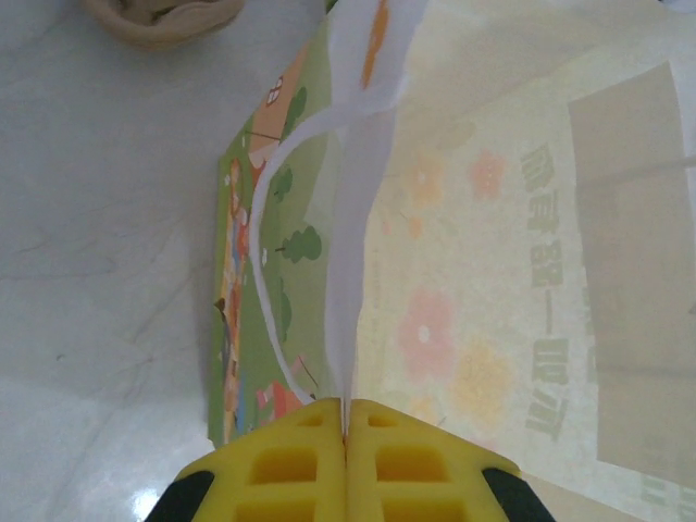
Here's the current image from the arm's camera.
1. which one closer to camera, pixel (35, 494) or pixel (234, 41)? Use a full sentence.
The nearer to the camera, of pixel (35, 494) and pixel (234, 41), is pixel (35, 494).
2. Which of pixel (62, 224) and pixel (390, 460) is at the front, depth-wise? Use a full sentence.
Of the two, pixel (62, 224) and pixel (390, 460), the one nearest the camera is pixel (390, 460).
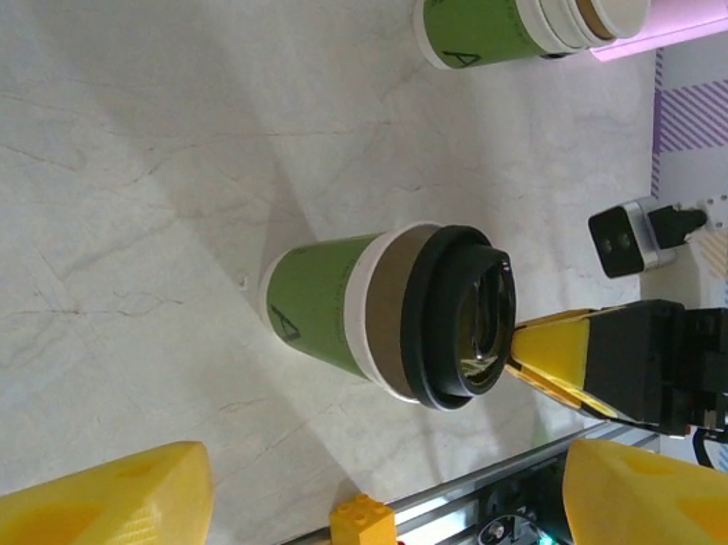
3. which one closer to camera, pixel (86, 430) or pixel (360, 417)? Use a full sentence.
The nearer to the camera, of pixel (86, 430) and pixel (360, 417), is pixel (86, 430).
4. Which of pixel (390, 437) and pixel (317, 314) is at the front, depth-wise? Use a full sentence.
Of the two, pixel (390, 437) and pixel (317, 314), the one nearest the camera is pixel (317, 314).
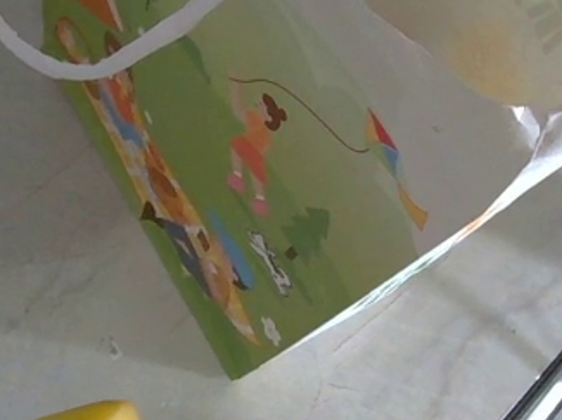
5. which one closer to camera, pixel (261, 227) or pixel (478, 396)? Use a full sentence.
The nearer to the camera, of pixel (261, 227) and pixel (478, 396), is pixel (261, 227).
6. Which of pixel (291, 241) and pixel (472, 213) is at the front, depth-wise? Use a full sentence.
Of the two, pixel (291, 241) and pixel (472, 213), the one nearest the camera is pixel (472, 213).
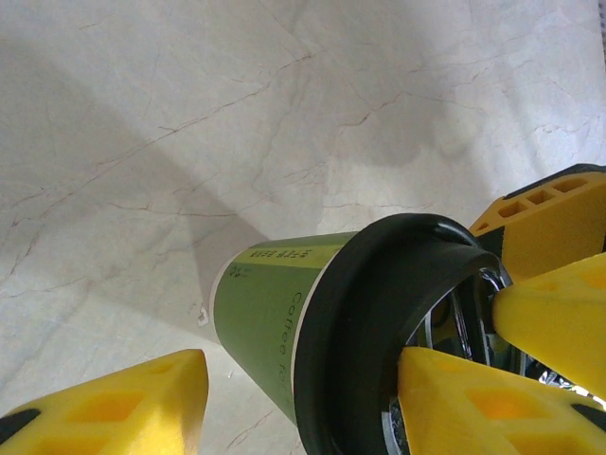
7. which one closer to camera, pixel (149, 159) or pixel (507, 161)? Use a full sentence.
The nearer to the camera, of pixel (149, 159) and pixel (507, 161), is pixel (149, 159).
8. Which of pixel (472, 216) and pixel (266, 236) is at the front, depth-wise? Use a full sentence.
Of the two, pixel (472, 216) and pixel (266, 236), the one nearest the camera is pixel (266, 236).
